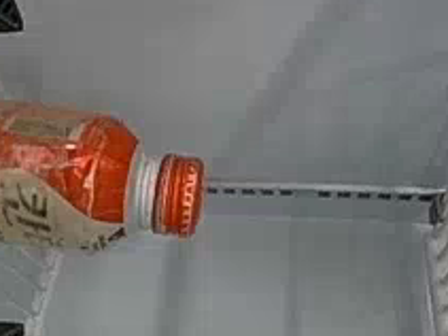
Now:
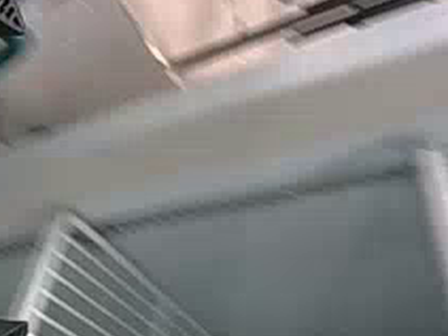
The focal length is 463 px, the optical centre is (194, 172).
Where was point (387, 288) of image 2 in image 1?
[372, 94]
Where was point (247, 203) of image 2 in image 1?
out of view
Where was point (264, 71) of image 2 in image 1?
out of view
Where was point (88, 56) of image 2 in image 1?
out of view
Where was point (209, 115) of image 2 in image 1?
out of view
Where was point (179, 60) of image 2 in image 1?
out of view
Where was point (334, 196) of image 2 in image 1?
out of view
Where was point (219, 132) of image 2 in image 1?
out of view
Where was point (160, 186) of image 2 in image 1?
out of view
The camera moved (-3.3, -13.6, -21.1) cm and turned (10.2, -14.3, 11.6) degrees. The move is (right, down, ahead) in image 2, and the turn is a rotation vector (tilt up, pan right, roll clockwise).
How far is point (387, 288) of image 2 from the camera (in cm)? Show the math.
In image 1: (372, 94)
Lens distortion: small
Without the rotation = (372, 94) rotated by (-10.2, 14.3, -11.6) degrees = (501, 122)
Shift in y = 122 - 288 = -166 px
Pixels from centre = 122 - 172 = -50 px
Depth = (focal length · move down - pixels from centre · move ahead) / shift = (463 · (-13.6) - (-50) · (-21.1)) / (-166) = (-6296.8 - 1055) / (-166) = -7351.8 / (-166) = 44.3 cm
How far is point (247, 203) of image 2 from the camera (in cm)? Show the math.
In image 1: out of view, so can't triangulate
Estimated depth ≈ 36.5 cm
